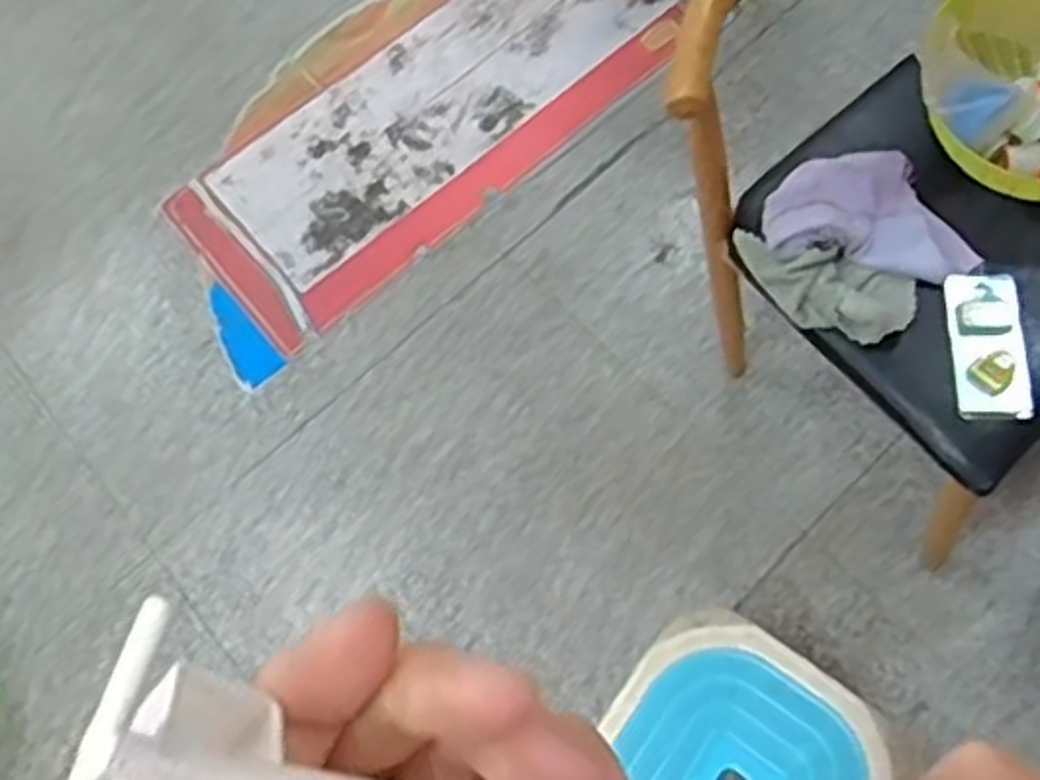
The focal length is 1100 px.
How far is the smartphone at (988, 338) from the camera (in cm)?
108.4
